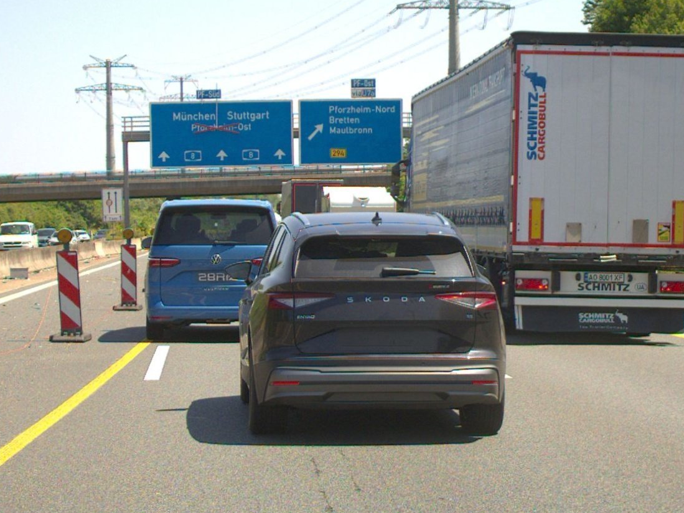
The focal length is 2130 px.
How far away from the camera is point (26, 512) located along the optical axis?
1120cm

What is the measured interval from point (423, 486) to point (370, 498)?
514 millimetres

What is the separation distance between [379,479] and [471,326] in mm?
1909

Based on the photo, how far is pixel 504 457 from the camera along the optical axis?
14.1 meters

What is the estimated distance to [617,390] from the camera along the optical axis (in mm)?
20032

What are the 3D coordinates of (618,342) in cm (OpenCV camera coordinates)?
(364, 112, 2809)

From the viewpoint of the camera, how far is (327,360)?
560 inches

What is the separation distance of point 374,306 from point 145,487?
2.56 m

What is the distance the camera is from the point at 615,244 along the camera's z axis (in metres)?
27.1

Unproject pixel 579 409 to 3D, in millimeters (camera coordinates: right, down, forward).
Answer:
(1972, 1265, 17720)

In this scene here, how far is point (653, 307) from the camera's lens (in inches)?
1071

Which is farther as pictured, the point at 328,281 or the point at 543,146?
the point at 543,146

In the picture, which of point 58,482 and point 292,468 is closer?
point 58,482

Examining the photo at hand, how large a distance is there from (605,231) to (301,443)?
42.0 ft

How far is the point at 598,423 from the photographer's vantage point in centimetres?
1649

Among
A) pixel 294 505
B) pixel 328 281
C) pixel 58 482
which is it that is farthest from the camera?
pixel 328 281

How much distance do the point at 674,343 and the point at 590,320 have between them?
5.14 feet

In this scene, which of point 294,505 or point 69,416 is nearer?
point 294,505

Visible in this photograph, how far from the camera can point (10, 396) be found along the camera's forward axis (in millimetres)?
18824

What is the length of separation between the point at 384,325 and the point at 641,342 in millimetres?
14666

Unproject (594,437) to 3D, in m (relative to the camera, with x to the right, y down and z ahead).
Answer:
(1.82, 1.30, 15.43)

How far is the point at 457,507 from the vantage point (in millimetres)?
11639

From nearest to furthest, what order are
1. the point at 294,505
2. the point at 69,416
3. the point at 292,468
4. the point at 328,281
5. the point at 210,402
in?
the point at 294,505 < the point at 292,468 < the point at 328,281 < the point at 69,416 < the point at 210,402
